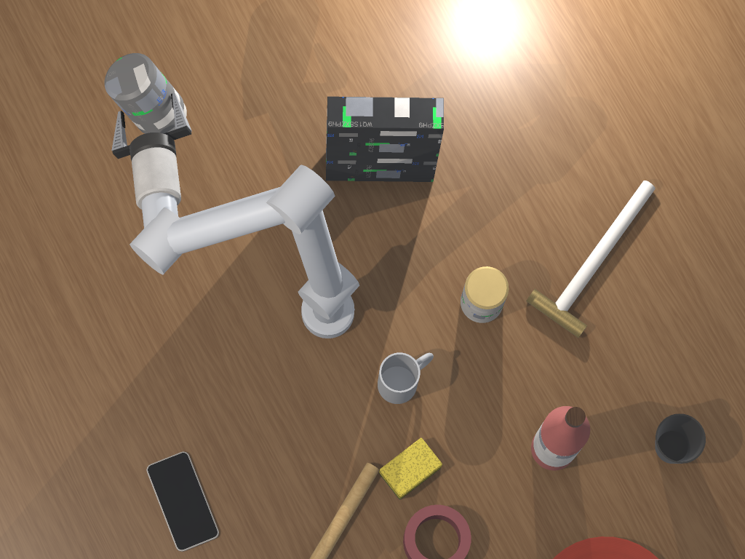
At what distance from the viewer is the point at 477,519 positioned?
339.2cm

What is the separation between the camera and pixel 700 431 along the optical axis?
3367mm

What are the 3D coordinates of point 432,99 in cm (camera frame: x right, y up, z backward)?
(9.7, 29.2, -326.5)

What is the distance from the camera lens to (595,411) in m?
3.444

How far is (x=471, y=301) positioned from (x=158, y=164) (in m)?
0.619

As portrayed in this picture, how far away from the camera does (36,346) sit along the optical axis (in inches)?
135.51

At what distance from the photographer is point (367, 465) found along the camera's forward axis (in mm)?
3386

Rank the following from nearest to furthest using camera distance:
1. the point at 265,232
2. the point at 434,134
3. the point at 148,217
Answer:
the point at 148,217 → the point at 434,134 → the point at 265,232

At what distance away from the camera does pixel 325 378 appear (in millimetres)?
3444

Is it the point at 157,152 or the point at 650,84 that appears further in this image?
the point at 650,84

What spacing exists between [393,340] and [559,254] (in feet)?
1.079

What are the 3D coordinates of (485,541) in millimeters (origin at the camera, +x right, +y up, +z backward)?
(190, -439, -3383)

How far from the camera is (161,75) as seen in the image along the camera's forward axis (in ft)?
10.278

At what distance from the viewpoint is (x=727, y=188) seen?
139.76 inches

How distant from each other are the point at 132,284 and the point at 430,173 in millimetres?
548

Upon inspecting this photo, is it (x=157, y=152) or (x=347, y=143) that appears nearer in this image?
(x=157, y=152)

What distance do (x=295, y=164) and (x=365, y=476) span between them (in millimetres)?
568
